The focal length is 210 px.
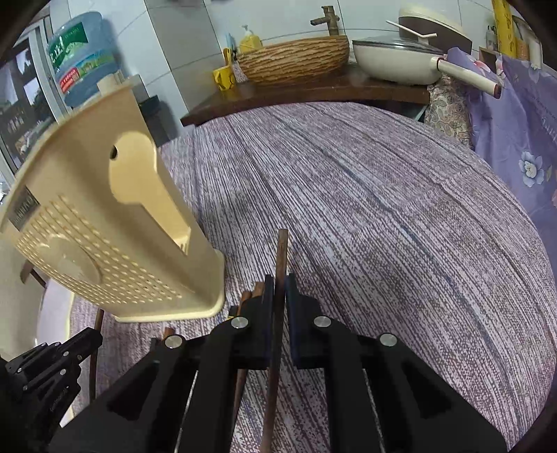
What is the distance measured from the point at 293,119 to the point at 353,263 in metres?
0.286

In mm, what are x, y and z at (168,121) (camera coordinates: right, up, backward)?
(-442, 423, -711)

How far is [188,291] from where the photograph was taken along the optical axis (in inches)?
4.78

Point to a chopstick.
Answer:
(279, 279)

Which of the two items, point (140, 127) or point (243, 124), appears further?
point (243, 124)

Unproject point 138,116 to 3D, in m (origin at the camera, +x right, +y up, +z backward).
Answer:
(-0.074, 0.058, -0.085)

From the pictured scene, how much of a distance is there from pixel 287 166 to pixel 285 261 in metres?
0.143

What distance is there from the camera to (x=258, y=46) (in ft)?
2.265

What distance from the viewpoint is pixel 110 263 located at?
0.086 metres

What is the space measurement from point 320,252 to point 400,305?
73 mm

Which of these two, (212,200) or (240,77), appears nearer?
(212,200)

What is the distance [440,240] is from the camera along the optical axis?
0.140 meters

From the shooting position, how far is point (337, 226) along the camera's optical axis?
175mm

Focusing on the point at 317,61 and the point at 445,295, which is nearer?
the point at 445,295

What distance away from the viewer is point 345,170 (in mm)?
219

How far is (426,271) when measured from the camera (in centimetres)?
12.8

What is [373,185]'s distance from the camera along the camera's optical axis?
0.638 ft

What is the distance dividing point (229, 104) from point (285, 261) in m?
0.591
